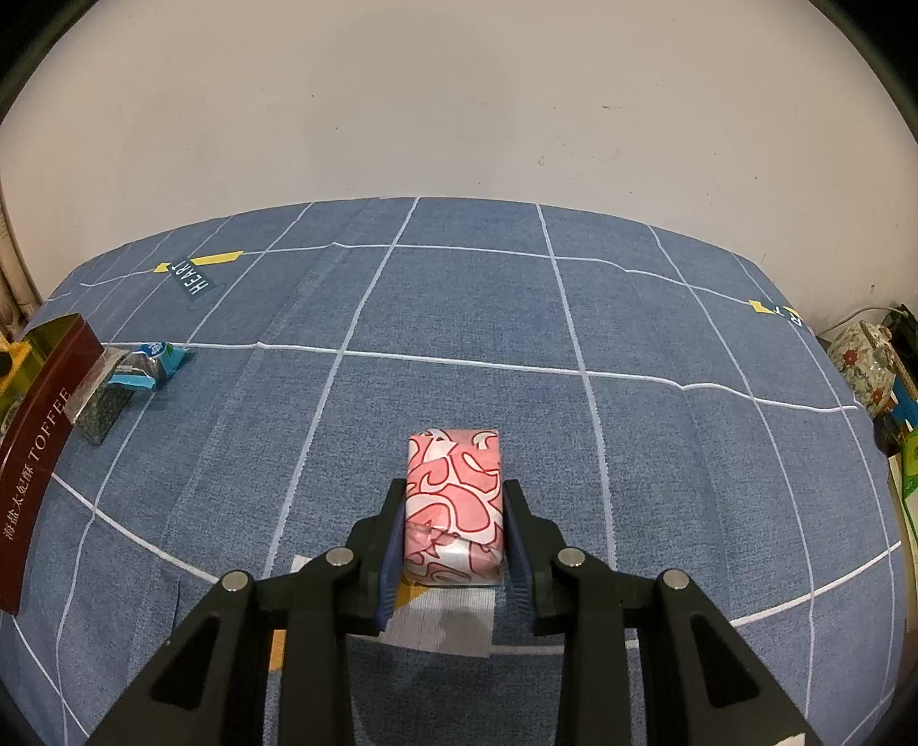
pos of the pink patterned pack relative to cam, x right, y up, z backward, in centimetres (0.1, -3.3, -10.1)
